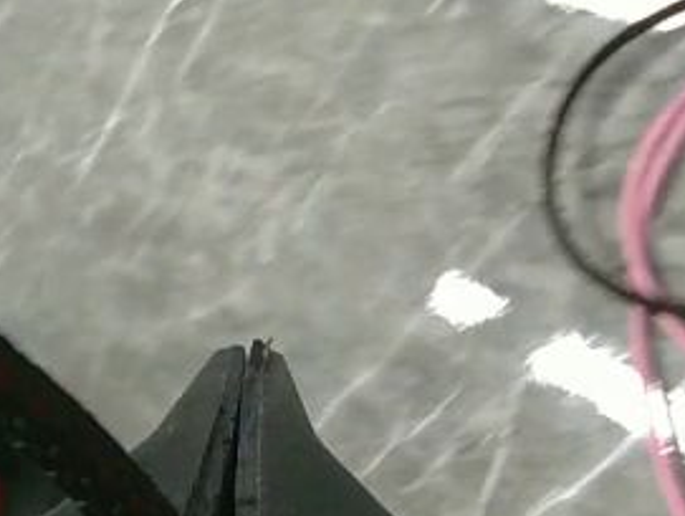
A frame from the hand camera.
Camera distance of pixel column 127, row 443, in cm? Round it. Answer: Relative to the camera, pixel column 127, row 443 sits at a depth of 48 cm.
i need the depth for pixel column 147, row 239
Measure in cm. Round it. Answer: The estimated depth of pixel column 147, row 239 from the camera is 47 cm.
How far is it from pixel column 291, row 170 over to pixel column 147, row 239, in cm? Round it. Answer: The distance of pixel column 291, row 170 from pixel column 147, row 239 is about 10 cm.
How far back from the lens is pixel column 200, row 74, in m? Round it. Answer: From the viewpoint of this photo, pixel column 200, row 74 is 0.45 m away.
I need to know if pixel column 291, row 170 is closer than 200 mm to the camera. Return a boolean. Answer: False
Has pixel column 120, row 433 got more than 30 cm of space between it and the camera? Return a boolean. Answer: True
